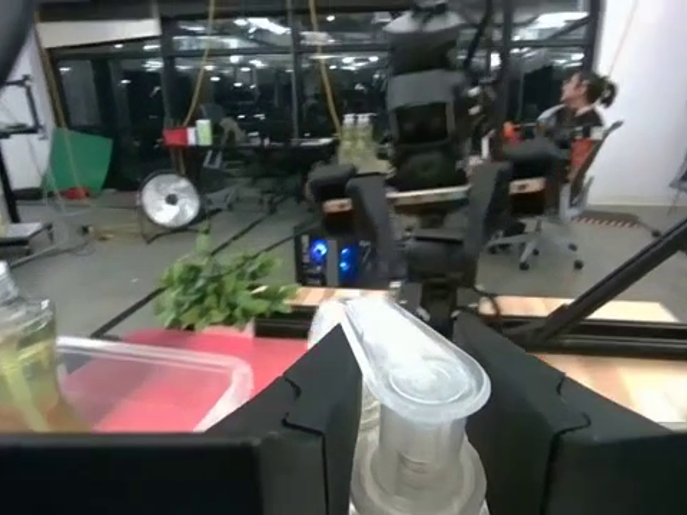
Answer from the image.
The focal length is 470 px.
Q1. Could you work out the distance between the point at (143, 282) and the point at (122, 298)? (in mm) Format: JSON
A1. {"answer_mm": 256}

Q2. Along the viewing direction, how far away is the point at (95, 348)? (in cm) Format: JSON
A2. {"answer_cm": 35.0}

